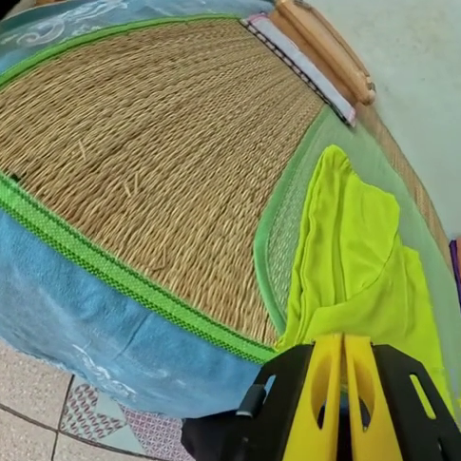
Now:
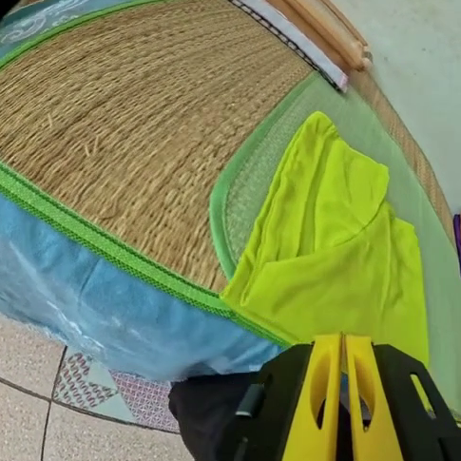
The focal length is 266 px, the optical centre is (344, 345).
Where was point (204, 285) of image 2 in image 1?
[257, 339]
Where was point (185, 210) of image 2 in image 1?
[232, 260]
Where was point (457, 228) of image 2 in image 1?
[454, 254]
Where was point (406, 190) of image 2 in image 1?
[409, 220]
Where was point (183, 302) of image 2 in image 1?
[235, 356]
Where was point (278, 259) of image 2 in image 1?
[320, 308]
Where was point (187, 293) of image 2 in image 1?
[242, 347]
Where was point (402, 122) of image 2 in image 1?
[401, 152]
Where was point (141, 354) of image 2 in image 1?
[178, 400]
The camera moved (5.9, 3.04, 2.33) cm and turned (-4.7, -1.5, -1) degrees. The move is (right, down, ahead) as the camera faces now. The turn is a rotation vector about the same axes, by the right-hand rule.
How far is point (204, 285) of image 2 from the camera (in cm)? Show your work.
Same point in image 1: (257, 339)
Lens distortion: too large to triangulate
Depth ≈ 24.6 cm
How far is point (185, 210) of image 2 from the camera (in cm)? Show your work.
Same point in image 1: (232, 260)
Lens distortion: too large to triangulate
Depth ≈ 23.6 cm
